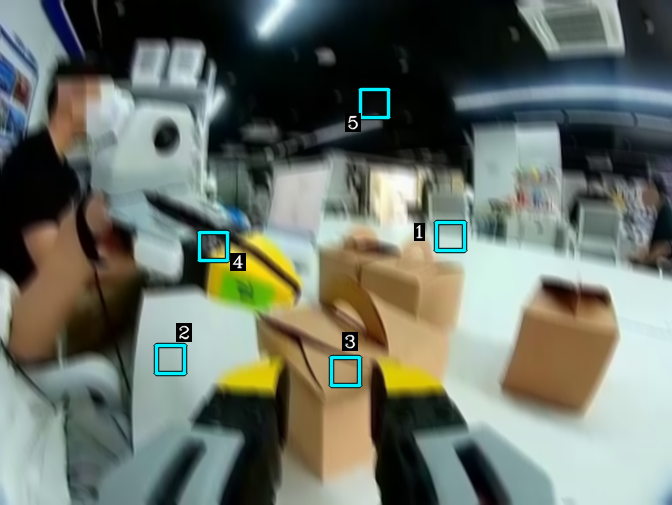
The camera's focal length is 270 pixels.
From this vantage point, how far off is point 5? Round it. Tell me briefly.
From where the picture was taken, point 5 is about 419 centimeters away.
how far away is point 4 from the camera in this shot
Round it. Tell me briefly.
The camera is separated from point 4 by 15 centimeters.
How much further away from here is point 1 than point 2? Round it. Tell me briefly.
Subtracting the depth of point 2 from that of point 1 gives 83 centimeters.
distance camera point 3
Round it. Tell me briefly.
Point 3 lies at roughly 12 centimeters from the camera.
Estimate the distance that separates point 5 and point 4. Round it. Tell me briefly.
The distance from point 5 to point 4 is 483 centimeters.
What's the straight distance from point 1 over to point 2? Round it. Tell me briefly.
The Euclidean distance from point 1 to point 2 measures 106 centimeters.
